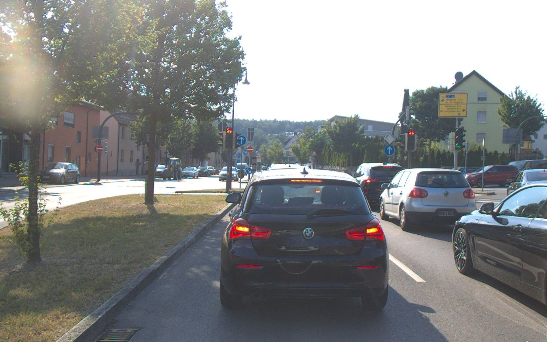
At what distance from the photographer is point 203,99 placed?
52.6 feet

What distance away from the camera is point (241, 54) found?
1710 centimetres

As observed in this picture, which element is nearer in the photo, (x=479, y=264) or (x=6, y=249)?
(x=479, y=264)

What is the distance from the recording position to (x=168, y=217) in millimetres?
13712

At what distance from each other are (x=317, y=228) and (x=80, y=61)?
150 inches

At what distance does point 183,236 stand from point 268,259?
17.7 feet

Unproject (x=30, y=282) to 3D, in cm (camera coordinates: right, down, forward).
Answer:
(-280, 122, 606)

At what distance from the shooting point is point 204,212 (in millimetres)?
15018

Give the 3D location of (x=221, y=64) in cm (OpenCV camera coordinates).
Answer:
(-166, -324, 1644)

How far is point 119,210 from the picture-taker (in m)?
15.3

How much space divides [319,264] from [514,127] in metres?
59.8

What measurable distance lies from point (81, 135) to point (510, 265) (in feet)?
163

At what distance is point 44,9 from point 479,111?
69.8 metres

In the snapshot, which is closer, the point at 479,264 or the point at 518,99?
the point at 479,264

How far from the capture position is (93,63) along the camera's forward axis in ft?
25.4

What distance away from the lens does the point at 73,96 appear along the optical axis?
7.40m

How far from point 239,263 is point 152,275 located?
90.9 inches

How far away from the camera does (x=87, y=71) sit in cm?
645

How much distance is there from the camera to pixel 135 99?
15.8m

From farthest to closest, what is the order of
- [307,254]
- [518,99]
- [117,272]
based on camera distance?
[518,99], [117,272], [307,254]

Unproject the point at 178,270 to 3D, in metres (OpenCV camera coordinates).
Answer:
(-1.35, 1.35, 7.43)

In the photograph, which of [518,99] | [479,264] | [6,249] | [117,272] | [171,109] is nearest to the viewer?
[117,272]

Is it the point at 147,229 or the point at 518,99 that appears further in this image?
the point at 518,99
